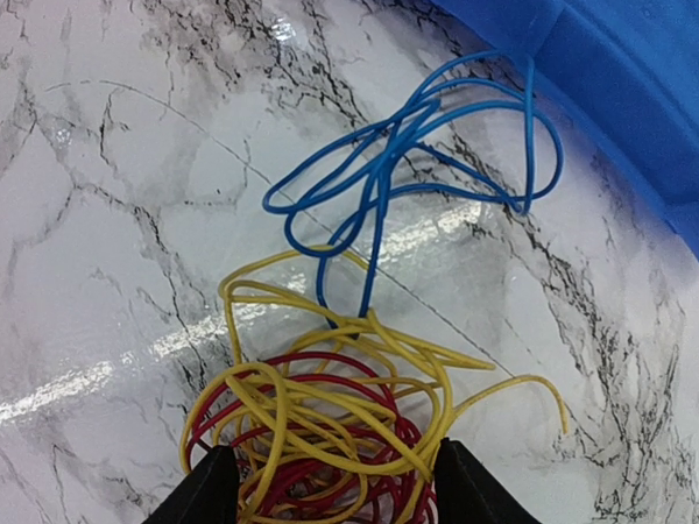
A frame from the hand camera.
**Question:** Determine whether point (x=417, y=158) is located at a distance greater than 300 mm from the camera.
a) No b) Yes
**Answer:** a) No

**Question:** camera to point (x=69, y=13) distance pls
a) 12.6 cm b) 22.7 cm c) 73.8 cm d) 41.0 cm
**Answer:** a) 12.6 cm

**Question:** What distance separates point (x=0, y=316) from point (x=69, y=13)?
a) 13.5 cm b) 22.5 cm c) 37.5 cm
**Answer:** a) 13.5 cm

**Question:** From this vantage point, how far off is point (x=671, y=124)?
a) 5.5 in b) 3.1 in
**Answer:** b) 3.1 in

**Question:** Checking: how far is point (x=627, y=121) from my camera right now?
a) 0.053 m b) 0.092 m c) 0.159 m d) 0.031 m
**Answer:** b) 0.092 m

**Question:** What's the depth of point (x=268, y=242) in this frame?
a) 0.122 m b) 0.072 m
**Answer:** a) 0.122 m

